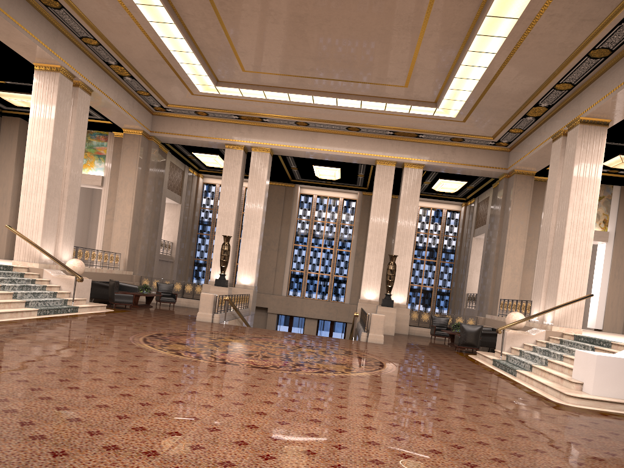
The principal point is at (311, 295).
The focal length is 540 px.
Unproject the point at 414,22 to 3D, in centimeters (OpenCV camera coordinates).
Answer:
(226, -605, 1189)

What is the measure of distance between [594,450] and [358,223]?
71.9ft

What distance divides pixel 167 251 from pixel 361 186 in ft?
32.3

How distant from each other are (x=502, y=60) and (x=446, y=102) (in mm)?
3191

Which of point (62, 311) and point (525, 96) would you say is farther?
point (525, 96)

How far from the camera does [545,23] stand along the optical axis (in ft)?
36.3

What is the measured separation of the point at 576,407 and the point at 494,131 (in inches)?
493

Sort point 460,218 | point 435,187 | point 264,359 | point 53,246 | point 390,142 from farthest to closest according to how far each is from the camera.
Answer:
point 460,218 → point 435,187 → point 390,142 → point 53,246 → point 264,359

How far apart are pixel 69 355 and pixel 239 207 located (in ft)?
46.6

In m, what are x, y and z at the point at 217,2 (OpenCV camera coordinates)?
(-2.13, -6.58, 12.04)

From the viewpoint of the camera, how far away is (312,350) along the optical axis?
11.6 meters

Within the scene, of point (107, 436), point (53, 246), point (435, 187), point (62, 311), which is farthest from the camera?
point (435, 187)

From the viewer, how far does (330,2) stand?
11.5 m

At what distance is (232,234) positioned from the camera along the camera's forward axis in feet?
67.2

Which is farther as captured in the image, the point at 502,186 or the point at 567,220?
the point at 502,186

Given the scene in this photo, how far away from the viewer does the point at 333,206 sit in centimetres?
2759

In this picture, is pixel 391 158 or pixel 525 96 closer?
pixel 525 96

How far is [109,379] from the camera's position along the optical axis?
6.27 meters

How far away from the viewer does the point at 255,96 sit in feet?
57.7

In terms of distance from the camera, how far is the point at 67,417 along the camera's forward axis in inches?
182

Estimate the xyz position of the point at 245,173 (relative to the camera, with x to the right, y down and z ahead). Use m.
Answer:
(-3.29, -6.05, 26.70)

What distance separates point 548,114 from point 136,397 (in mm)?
14896

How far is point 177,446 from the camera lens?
13.7 ft
